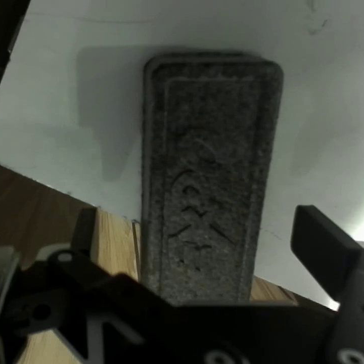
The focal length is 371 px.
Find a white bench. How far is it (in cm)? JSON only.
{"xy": [40, 116], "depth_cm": 17.3}
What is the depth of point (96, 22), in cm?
16.0
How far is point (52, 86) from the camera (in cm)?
16.8
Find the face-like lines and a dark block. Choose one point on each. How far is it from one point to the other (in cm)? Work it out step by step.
Face-like lines: pixel (196, 211), depth ~ 15.4 cm
Dark block: pixel (207, 177), depth ~ 14.8 cm
Difference in the image plane ~ 1.5 cm
Depth difference = 15.4 - 14.8 = 0.6 cm
Total distance = sqrt(difference in the image plane**2 + depth difference**2) = sqrt(1.5**2 + 0.6**2) = 1.6 cm
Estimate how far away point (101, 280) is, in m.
0.096
